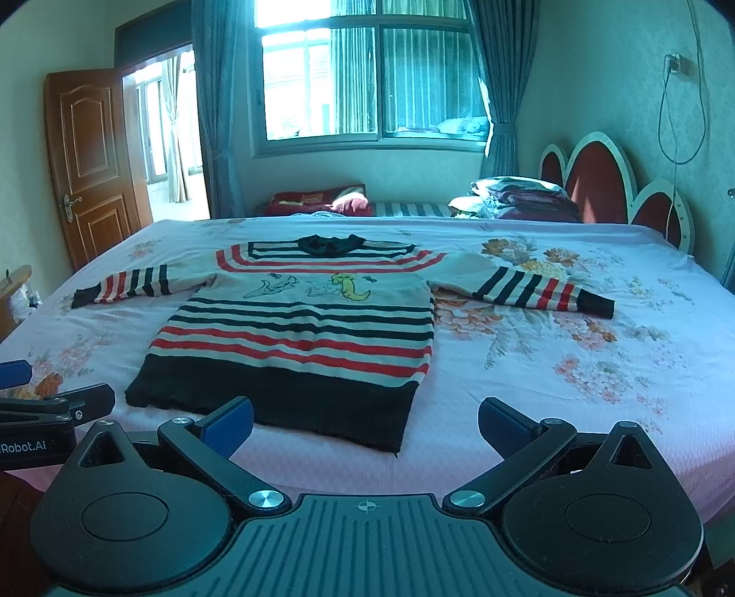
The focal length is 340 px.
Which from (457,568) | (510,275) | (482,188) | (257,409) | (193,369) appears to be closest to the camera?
(457,568)

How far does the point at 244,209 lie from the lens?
2.290 meters

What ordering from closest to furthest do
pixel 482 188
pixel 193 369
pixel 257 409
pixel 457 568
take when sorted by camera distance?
pixel 457 568 → pixel 257 409 → pixel 193 369 → pixel 482 188

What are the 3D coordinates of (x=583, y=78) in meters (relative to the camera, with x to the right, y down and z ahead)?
(1.284, -1.423, 1.361)

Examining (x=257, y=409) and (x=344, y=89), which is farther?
(x=344, y=89)

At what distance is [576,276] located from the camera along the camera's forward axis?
0.651 meters

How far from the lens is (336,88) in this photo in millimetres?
2016

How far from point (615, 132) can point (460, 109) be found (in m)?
1.129

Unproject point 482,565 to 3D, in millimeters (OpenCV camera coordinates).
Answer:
(18, 38, 40)

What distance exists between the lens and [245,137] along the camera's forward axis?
2064mm

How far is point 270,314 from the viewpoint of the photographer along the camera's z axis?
54.8 cm

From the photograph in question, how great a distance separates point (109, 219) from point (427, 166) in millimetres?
2427

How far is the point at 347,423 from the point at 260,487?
0.302m

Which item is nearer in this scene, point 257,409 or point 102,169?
point 257,409

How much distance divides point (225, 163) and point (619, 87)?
2.452 metres

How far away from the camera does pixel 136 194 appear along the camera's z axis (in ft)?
7.496

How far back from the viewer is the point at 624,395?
1.176 ft

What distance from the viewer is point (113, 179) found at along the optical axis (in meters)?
1.970

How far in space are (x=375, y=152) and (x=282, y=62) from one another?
3.268 feet

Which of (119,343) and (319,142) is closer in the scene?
(119,343)

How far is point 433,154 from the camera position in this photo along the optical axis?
2.137 meters

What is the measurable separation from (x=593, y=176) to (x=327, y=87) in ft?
5.978

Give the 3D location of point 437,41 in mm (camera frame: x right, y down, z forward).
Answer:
(477, -1899, 1753)
